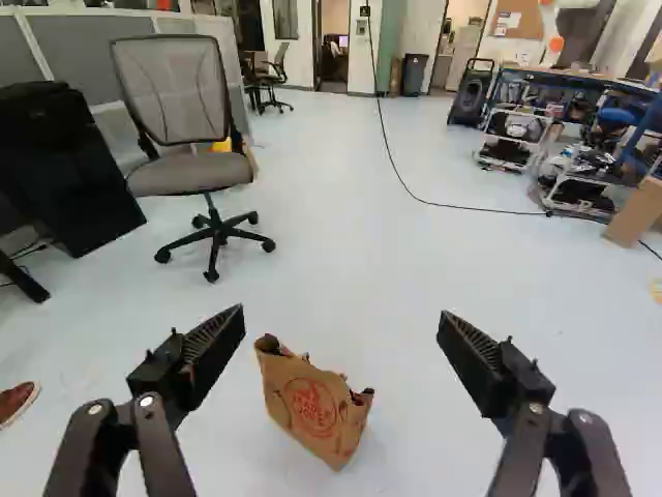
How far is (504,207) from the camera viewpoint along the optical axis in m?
2.177

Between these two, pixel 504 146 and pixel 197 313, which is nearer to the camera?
pixel 197 313

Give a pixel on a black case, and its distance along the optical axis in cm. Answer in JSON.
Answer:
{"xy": [61, 167], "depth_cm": 120.4}

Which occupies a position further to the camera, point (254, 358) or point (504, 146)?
point (504, 146)

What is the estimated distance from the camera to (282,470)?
77.2cm

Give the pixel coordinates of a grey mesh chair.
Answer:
(182, 104)

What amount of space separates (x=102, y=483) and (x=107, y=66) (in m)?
2.178

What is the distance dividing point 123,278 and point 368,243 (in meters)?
1.448

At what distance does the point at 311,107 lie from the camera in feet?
17.630

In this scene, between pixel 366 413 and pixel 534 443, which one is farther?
pixel 366 413

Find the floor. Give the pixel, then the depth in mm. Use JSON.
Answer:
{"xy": [392, 273], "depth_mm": 1467}

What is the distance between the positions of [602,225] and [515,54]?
6701 millimetres

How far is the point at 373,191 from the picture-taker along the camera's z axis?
2.329 meters

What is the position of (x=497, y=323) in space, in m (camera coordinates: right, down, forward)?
(0.783, 0.323, 1.228)

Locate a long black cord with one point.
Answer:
(446,205)

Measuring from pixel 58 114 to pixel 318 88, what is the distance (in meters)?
7.767

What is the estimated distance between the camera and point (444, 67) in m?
6.891

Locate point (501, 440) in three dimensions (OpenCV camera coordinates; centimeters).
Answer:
(55.8, 62.9, 84.0)

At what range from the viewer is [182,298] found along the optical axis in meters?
1.272

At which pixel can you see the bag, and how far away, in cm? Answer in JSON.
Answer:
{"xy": [310, 405], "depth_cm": 71.3}

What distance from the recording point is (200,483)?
29.24 inches

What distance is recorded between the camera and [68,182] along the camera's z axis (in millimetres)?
1264
